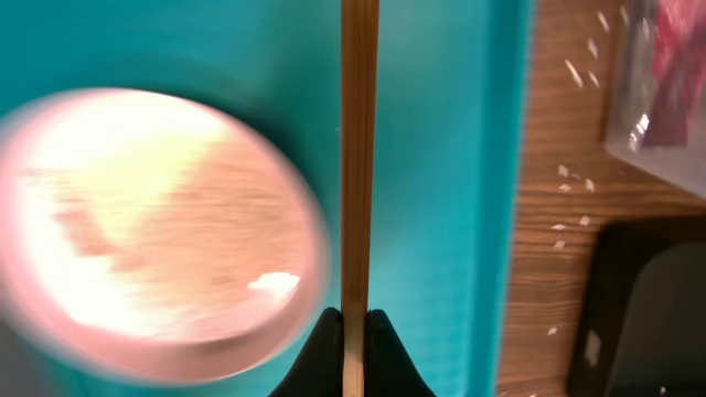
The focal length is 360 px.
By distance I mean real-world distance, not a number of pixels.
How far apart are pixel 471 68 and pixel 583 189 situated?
0.11 m

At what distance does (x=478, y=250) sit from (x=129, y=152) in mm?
215

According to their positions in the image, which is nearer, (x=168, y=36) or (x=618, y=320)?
(x=168, y=36)

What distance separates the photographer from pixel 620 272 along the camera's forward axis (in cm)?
21.8

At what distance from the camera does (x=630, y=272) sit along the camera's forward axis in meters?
0.21

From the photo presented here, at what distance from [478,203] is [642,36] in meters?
0.12

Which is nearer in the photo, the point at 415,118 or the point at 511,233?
the point at 415,118

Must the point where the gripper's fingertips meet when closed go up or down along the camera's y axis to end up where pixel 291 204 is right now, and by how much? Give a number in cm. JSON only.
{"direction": "up", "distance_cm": 3.0}

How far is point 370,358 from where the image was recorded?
6.8 cm

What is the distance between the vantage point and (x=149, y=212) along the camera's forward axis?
20.4 centimetres

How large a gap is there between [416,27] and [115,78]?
160 mm

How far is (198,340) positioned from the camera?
0.793ft

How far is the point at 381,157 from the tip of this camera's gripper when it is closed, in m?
0.13

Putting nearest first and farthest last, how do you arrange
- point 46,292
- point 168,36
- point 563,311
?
point 168,36 → point 46,292 → point 563,311

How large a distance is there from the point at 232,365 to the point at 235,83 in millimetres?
178

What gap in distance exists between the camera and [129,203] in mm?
201

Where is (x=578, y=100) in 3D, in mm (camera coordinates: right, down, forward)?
(131, -57, 207)

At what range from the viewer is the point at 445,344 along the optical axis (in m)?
0.26

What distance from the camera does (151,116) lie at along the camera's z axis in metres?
0.18

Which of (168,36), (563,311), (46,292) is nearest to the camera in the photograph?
(168,36)

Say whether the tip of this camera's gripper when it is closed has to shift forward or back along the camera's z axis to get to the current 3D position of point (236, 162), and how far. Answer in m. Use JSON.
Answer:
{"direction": "forward", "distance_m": 0.100}

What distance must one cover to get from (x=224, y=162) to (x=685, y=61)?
0.797 ft

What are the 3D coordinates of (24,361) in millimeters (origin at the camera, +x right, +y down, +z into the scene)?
(-209, 103, 226)

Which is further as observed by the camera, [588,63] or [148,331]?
[148,331]

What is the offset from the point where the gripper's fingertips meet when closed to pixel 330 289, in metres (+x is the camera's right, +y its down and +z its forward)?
(-0.015, 0.026, 0.143)

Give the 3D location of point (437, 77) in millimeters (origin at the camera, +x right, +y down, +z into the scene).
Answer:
(46, -67, 196)

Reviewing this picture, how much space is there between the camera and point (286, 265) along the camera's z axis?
8.82 inches
